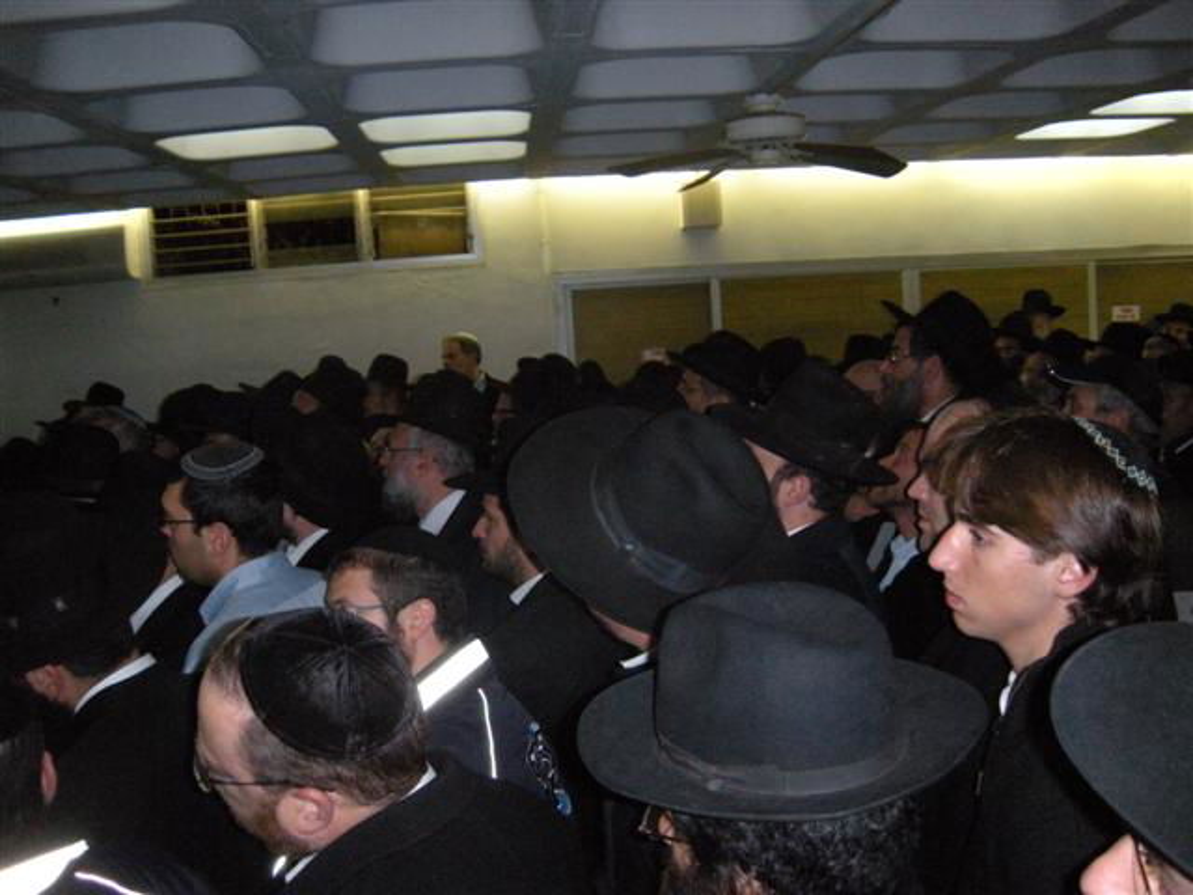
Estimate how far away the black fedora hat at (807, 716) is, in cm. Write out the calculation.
Edges: (578, 724), (987, 721)
Real span ≈ 35.0 cm
Span in the image = √((987 − 578)² + (724 − 721)²) = 409 px
Focal length ≈ 1210 px
Distance = focal length × real span ÷ span in the image = 1210 × 35.0 ÷ 409 = 103.5 cm
